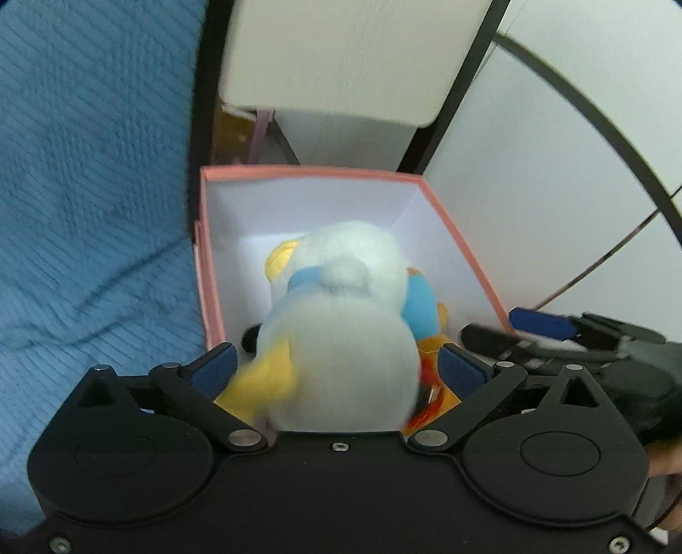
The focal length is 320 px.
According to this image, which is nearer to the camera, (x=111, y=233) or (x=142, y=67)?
(x=142, y=67)

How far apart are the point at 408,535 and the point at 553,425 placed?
4.5 centimetres

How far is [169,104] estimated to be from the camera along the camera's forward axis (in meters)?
0.256

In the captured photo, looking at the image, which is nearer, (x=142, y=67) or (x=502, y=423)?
(x=502, y=423)

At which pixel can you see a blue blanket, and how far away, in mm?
(93,203), 302 mm

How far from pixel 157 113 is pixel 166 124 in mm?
19

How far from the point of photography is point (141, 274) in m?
0.365

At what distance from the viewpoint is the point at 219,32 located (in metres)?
0.212

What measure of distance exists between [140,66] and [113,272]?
265 mm

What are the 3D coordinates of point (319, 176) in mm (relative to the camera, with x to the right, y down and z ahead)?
(-28, -131, 403)

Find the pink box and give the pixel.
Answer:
(451,239)

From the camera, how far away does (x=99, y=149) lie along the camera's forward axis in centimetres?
25.0

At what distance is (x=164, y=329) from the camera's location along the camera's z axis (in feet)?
1.110

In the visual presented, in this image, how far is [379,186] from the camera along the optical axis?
45.6cm

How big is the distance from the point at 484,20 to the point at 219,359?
493 millimetres

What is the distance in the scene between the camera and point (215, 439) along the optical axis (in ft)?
0.202

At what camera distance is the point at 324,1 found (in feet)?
0.766

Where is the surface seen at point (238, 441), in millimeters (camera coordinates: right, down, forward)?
(-22, 36, 61)

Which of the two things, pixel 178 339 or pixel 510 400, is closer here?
pixel 510 400
